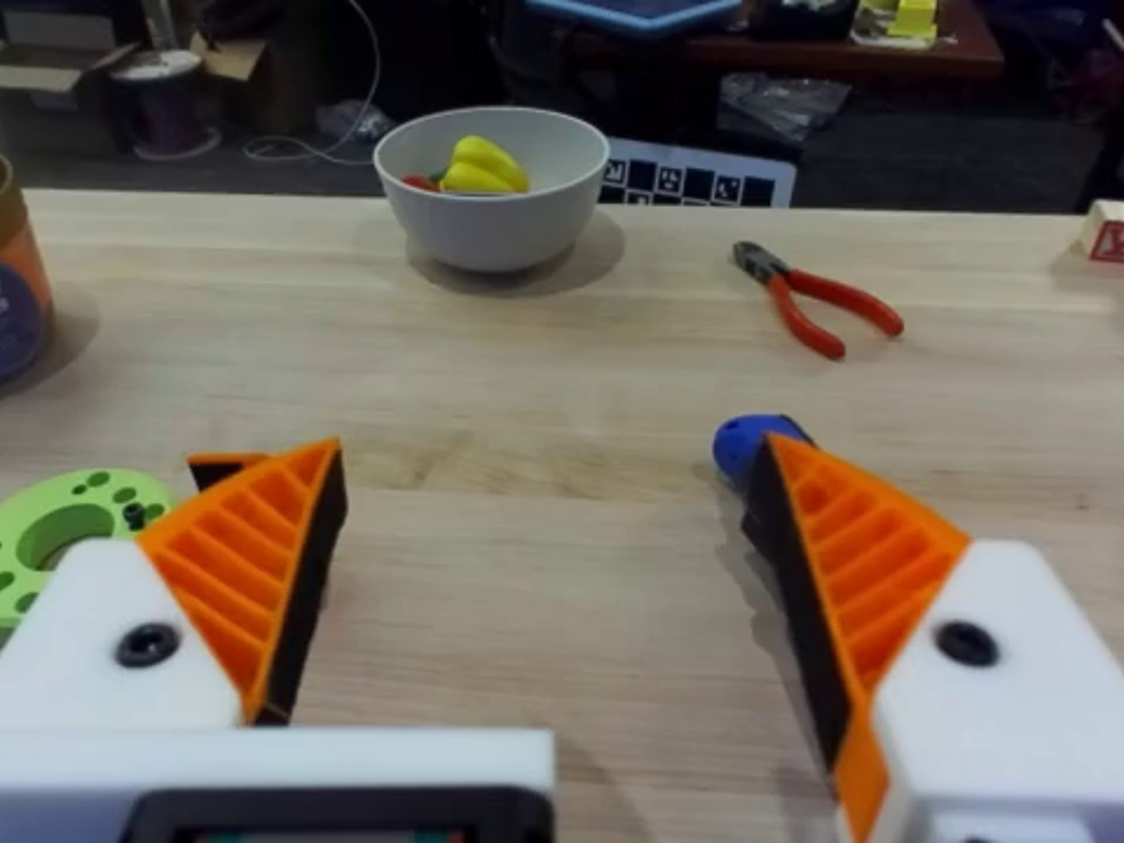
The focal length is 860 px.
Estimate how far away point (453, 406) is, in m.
0.460
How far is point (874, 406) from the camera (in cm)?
45.9
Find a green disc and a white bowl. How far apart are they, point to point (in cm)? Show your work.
Green disc: at (66, 511), depth ≈ 37.6 cm
White bowl: at (483, 232), depth ≈ 51.5 cm
Offset across the image ≈ 23.1 cm
Depth offset = 51.5 − 37.6 = 13.9 cm
Total distance = √(offset across the image² + depth offset²) = √(23.1² + 13.9²) = 27.0 cm
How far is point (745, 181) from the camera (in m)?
1.476
